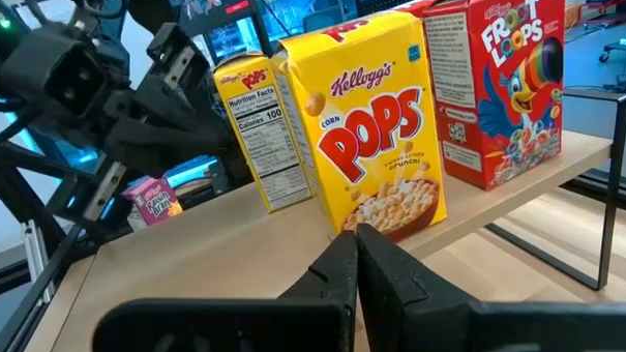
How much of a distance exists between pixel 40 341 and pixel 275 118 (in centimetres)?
21.9

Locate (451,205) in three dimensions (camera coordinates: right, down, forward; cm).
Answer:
(9.5, 2.0, 22.8)

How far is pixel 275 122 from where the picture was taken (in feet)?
0.871

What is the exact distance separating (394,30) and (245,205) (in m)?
0.214

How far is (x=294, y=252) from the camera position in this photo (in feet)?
0.775

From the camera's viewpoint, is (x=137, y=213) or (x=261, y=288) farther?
(x=137, y=213)

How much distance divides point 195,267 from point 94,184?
105 mm

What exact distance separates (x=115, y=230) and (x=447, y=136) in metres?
0.282

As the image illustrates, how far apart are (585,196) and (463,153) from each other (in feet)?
0.989

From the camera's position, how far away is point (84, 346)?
0.700ft

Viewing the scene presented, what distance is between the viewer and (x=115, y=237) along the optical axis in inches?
13.54

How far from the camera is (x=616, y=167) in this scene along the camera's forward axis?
0.243 metres

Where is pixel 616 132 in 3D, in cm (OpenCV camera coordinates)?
(21.7, -3.2, 23.2)

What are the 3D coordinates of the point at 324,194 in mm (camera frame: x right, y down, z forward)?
(6, 10, 184)

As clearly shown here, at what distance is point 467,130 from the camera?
21.9 centimetres

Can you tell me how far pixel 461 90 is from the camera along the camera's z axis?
0.207 meters

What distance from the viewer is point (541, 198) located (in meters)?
0.434

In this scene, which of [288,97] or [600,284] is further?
[600,284]

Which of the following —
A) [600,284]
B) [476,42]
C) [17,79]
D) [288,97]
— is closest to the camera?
[288,97]

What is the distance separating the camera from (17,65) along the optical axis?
0.242m

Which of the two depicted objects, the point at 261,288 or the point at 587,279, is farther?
the point at 587,279

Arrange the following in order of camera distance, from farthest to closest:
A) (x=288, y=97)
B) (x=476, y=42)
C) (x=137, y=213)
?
(x=137, y=213)
(x=476, y=42)
(x=288, y=97)
